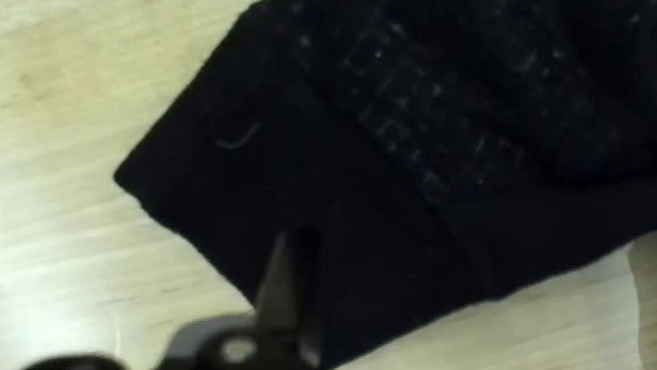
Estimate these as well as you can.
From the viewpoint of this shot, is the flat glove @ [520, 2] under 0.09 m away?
no

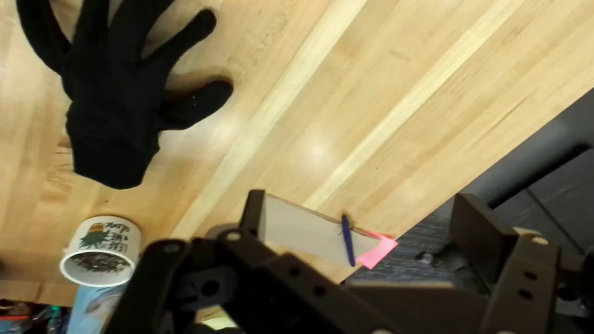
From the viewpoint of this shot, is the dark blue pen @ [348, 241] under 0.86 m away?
yes

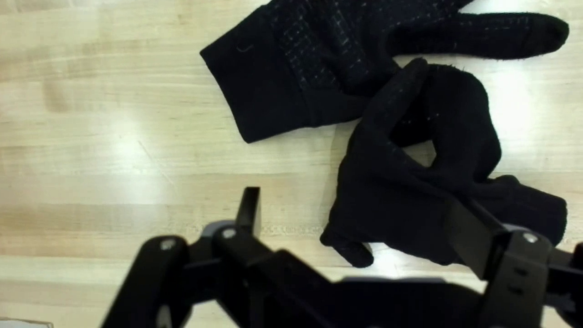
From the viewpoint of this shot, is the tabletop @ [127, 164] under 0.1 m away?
no

